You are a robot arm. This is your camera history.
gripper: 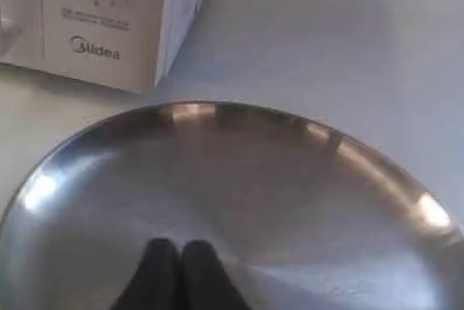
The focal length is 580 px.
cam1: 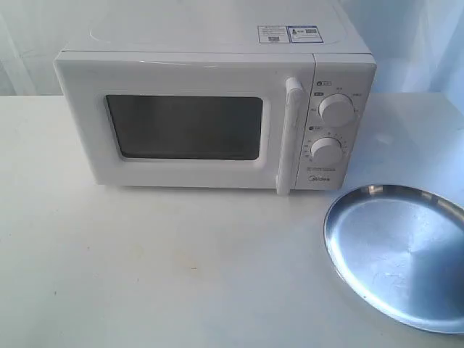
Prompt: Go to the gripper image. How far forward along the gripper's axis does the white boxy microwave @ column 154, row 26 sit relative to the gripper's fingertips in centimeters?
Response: 28.3 centimeters.

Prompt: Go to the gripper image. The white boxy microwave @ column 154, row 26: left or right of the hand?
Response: Left.

